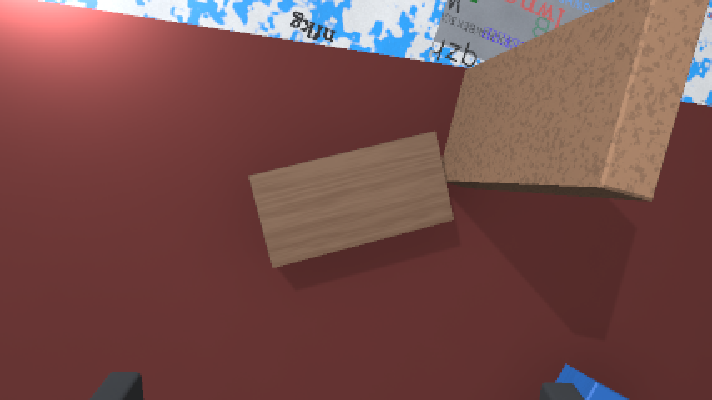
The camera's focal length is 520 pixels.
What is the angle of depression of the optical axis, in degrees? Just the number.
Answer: 78
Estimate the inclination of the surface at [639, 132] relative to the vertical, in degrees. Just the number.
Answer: 90
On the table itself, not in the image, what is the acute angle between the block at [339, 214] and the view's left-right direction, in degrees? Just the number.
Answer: 13
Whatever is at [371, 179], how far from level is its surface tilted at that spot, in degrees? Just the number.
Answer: 0
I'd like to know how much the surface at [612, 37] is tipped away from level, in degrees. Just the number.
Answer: 90
